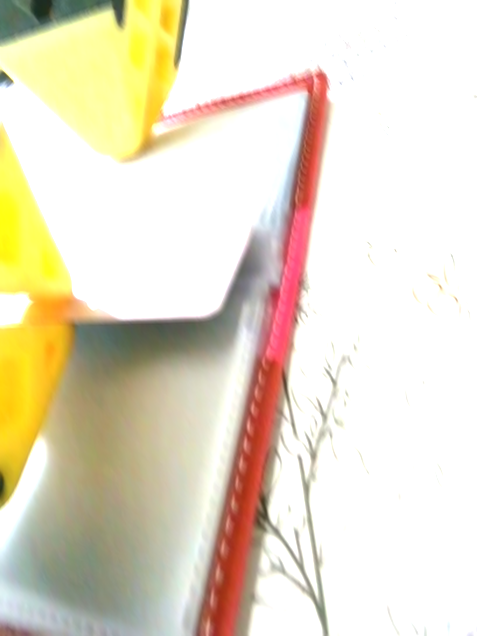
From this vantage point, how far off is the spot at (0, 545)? 7.4 cm
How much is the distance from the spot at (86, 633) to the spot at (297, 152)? 10.2 cm
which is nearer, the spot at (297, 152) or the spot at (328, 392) the spot at (328, 392)
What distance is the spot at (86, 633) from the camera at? 6.1 cm
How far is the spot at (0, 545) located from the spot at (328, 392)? 6.0 cm
